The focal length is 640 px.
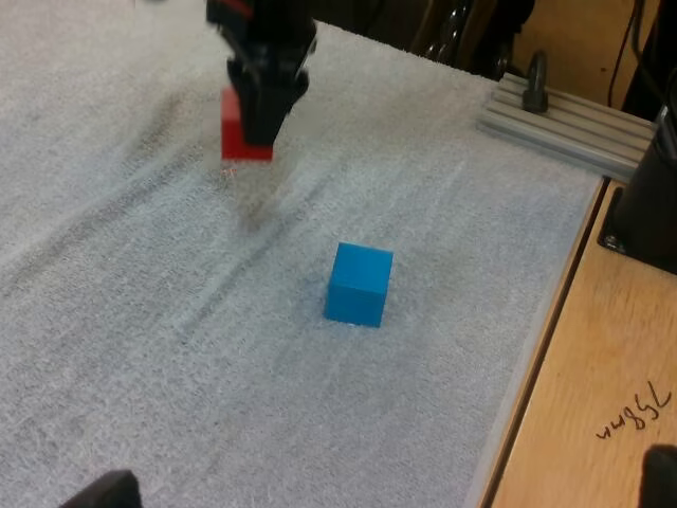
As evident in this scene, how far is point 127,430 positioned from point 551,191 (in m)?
0.403

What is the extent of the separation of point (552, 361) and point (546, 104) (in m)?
0.302

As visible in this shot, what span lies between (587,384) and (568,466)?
6.5cm

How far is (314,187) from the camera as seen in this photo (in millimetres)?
571

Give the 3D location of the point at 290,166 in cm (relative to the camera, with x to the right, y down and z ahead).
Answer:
(-5.6, -9.0, 58.9)

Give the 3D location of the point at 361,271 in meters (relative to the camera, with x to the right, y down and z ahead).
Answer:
(0.007, 0.004, 0.459)

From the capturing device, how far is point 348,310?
1.528ft

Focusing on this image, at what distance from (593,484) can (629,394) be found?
3.02 inches

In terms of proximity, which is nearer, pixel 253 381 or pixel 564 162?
pixel 253 381

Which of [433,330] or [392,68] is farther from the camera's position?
[392,68]

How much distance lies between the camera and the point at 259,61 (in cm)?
41.1

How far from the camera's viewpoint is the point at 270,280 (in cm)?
49.7

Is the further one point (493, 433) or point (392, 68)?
point (392, 68)

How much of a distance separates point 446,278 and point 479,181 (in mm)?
125

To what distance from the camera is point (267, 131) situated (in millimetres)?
455

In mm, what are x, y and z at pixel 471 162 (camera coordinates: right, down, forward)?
(112, -97, 605)

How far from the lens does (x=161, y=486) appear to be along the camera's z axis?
15.23 inches

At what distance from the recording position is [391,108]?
25.82 inches

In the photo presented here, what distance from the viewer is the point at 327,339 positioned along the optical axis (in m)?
0.463

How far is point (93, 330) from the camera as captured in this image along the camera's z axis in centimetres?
45.9

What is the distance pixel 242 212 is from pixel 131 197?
9.6cm
